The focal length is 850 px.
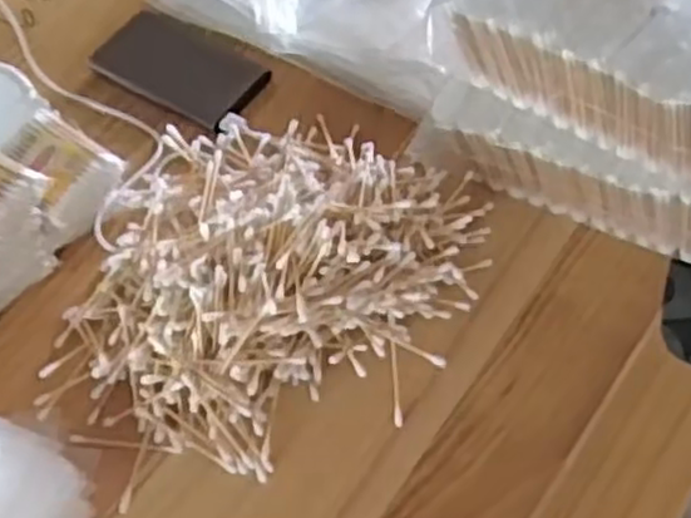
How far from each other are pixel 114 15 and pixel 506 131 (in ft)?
1.21

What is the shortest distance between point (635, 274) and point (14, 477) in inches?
15.44

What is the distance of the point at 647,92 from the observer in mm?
449

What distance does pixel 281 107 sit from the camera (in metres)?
0.67

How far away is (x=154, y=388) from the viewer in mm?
537

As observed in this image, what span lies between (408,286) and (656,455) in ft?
0.60

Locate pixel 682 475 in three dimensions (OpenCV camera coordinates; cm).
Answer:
(19.8, 12.9, 47.5)

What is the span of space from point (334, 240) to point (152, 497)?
0.18 m

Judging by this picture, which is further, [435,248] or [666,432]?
[435,248]

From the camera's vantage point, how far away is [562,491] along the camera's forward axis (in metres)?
0.48

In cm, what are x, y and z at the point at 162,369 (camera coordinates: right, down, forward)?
(-10.6, 6.6, 53.7)

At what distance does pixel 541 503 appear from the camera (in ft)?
1.58

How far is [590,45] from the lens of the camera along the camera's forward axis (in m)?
0.46

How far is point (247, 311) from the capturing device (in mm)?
515

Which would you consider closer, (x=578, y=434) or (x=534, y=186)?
(x=578, y=434)

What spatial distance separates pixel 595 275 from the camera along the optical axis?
0.56 metres

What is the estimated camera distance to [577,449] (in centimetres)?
49.3

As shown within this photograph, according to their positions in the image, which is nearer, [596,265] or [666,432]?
[666,432]

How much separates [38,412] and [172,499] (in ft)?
0.34

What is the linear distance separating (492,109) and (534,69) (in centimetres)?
4.8

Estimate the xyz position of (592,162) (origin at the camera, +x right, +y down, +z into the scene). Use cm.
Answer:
(15.6, -6.1, 51.8)
